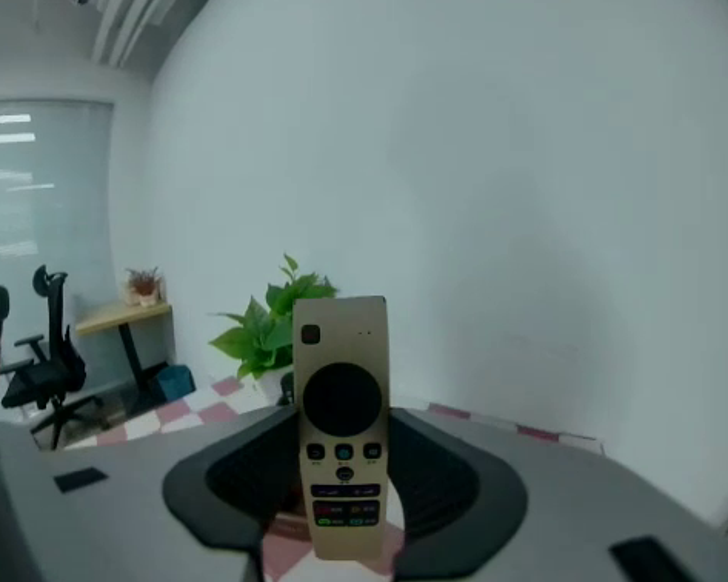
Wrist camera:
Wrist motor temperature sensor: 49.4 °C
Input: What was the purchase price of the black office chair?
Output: The photo cannot show that.
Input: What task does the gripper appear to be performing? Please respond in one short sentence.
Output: The gripper appears to be holding up or moving a handheld device with buttons.
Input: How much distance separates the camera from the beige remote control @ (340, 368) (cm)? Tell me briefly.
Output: The z-distance from the camera to the beige remote control @ (340, 368) is 10.5 centimetres.
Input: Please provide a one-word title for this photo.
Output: Grasp
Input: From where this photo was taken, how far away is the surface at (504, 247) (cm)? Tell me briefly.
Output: The estimated depth of the surface at (504, 247) from the camera is 34.3 centimetres.
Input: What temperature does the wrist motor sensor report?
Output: 49.4 °C
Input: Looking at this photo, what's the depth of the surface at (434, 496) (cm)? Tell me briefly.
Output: In this image, the depth of the surface at (434, 496) is roughly 7.1 centimetres.
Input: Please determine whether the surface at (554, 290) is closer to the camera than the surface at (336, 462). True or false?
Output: False.
